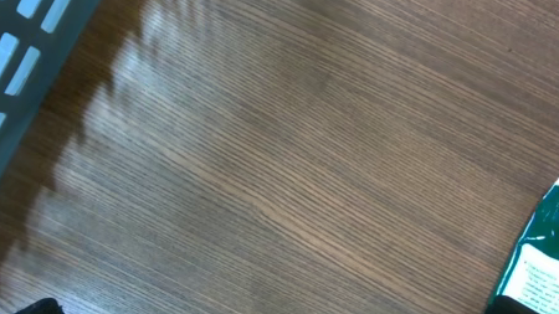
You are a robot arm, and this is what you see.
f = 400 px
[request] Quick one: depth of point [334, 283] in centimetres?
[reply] Point [334, 283] sits about 25.3 cm away.
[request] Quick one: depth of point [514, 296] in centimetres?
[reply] Point [514, 296] sits about 25.0 cm away.
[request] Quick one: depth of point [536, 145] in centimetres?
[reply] Point [536, 145] sits about 26.0 cm away.
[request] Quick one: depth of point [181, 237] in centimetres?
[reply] Point [181, 237] sits about 25.3 cm away.
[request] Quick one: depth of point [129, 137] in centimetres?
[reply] Point [129, 137] sits about 25.6 cm away.
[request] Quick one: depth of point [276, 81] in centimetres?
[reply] Point [276, 81] sits about 25.9 cm away.
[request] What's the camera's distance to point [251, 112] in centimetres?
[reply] The depth is 25.8 cm.
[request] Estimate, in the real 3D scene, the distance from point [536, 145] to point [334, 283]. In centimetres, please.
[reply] Looks like 15.8 cm.
